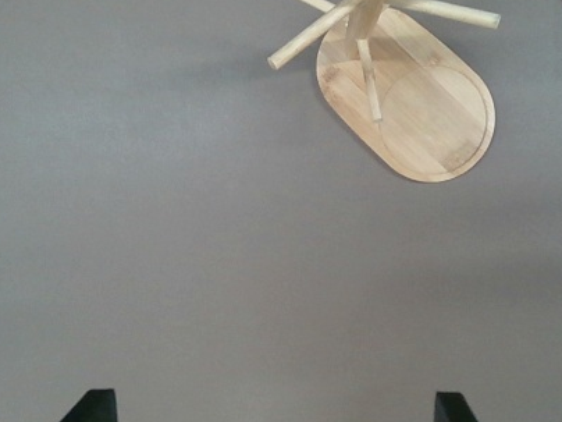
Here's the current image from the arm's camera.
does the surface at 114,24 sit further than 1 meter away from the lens no
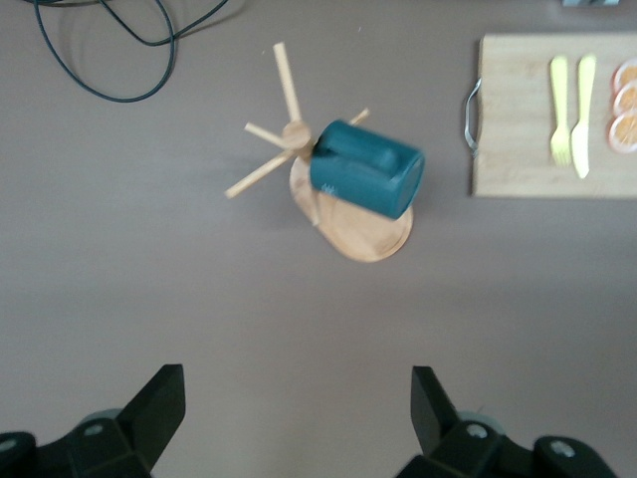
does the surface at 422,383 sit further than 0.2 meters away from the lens no
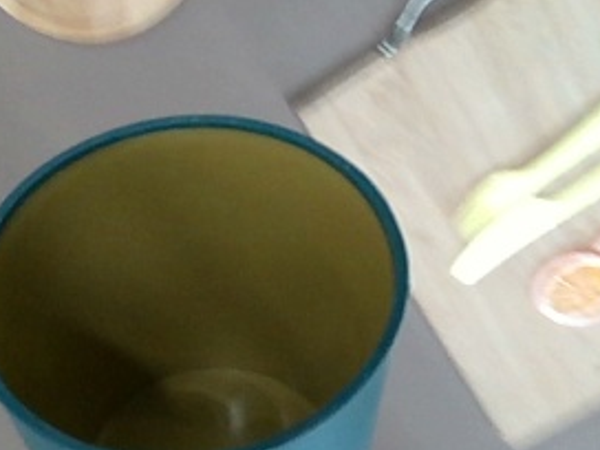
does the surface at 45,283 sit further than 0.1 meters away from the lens yes
